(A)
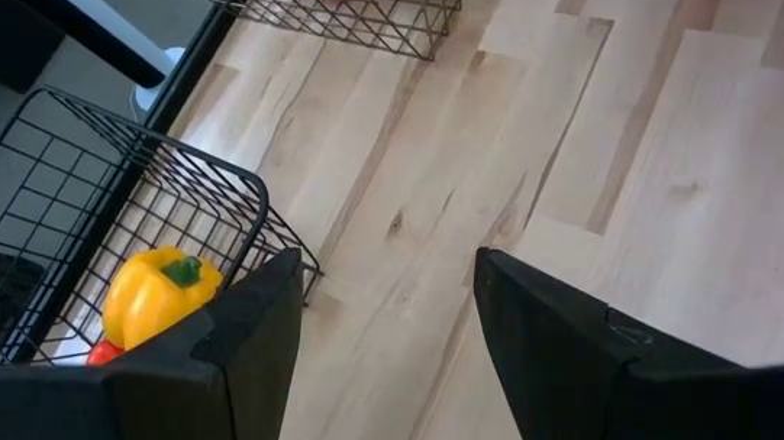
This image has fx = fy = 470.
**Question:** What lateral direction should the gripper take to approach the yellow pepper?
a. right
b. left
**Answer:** b.

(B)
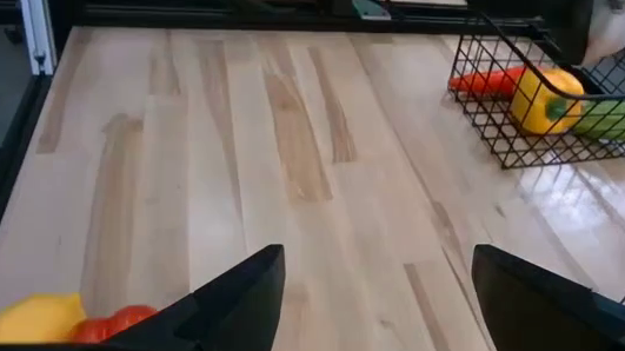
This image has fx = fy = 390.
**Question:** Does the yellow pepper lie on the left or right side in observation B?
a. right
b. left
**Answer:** a.

